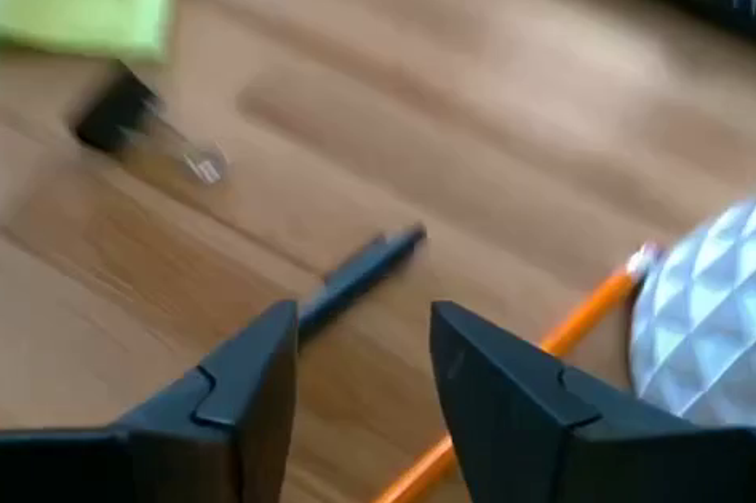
To end up at the clip at (128, 125), should the dark pen at (363, 277) be nudged left or right? Left
right or left: where does the clip at (128, 125) have to go to get to the orange pencil at (577, 323)? Right
With respect to the picture, does the orange pencil at (577, 323) head down or up to reach the clip at (128, 125)? Up
